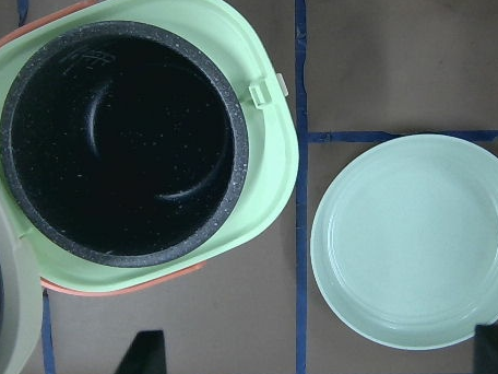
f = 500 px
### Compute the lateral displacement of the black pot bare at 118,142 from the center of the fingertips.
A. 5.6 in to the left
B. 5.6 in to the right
A. 5.6 in to the left

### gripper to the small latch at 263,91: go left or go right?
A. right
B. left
B. left

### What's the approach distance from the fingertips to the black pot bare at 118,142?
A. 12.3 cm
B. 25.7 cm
B. 25.7 cm

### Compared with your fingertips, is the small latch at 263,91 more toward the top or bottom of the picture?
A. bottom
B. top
B. top

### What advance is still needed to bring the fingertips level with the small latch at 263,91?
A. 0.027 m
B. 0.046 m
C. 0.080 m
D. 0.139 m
D. 0.139 m

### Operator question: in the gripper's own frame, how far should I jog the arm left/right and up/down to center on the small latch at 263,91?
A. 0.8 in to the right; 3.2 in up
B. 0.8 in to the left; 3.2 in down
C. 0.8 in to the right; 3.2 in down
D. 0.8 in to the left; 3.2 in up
D. 0.8 in to the left; 3.2 in up

